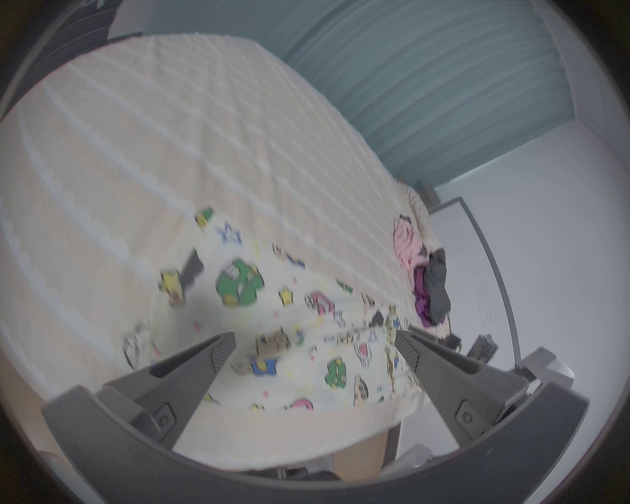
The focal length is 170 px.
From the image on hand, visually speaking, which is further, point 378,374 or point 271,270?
point 378,374

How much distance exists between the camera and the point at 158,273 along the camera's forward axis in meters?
0.122

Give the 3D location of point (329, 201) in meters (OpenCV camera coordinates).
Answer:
(0.035, -0.115, 0.373)

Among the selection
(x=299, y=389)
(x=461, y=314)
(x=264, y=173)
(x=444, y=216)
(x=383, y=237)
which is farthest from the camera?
(x=444, y=216)

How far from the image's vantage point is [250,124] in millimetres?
276

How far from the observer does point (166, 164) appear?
14.9 centimetres

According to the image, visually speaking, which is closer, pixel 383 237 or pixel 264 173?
pixel 264 173

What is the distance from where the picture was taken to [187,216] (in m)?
0.157

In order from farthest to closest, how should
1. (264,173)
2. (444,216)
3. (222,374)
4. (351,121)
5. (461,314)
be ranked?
1. (444,216)
2. (351,121)
3. (461,314)
4. (264,173)
5. (222,374)

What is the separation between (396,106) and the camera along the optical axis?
3.151 feet

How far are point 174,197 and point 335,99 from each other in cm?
141.8

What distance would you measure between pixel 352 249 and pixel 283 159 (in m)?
0.236

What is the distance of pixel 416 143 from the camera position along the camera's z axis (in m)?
1.167

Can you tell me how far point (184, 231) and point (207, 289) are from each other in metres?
0.065

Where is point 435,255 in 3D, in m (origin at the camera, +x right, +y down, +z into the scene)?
(0.499, 0.011, 0.611)

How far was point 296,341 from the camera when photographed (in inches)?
7.49

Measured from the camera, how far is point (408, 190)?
49.43 inches

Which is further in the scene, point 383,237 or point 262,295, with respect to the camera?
point 383,237

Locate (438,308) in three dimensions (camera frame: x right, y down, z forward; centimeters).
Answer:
(46.3, 20.9, 53.0)

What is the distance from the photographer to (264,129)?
299mm

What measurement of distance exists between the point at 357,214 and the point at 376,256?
0.124m

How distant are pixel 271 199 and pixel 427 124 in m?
1.560

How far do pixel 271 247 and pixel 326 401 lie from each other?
0.726 ft
